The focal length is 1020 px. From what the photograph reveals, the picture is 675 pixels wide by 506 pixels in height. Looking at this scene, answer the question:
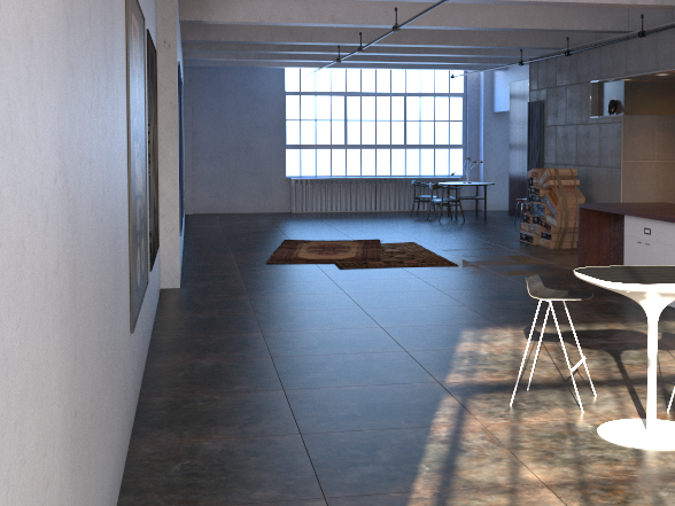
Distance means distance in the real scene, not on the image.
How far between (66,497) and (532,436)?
11.5 ft

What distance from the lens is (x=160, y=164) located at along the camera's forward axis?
39.4 feet

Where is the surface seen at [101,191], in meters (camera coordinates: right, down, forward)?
(-0.97, -0.26, 4.24)

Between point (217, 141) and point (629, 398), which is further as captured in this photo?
point (217, 141)

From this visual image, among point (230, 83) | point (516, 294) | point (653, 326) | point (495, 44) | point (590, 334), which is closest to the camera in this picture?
point (653, 326)

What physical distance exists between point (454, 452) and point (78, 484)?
277 centimetres

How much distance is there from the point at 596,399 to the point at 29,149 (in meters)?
5.14

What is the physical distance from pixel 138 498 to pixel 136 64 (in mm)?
3104

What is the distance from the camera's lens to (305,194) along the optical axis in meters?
25.2

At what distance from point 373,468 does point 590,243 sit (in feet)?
25.6

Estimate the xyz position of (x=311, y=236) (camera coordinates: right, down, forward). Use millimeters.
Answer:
(-465, -298, 18664)

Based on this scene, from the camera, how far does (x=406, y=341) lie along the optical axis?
346 inches

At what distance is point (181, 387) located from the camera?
7.26 m

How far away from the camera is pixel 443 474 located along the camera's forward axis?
208 inches

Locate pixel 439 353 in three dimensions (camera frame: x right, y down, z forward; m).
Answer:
(0.83, 0.82, 8.25)

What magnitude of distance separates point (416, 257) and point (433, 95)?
37.6ft

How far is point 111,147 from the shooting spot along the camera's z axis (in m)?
4.81

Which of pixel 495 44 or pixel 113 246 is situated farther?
pixel 495 44

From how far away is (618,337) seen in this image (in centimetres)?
883

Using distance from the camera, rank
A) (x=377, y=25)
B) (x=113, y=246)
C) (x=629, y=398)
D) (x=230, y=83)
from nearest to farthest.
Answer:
(x=113, y=246) < (x=629, y=398) < (x=377, y=25) < (x=230, y=83)

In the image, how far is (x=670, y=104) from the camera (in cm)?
1549

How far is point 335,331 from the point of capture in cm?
932

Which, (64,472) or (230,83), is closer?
(64,472)
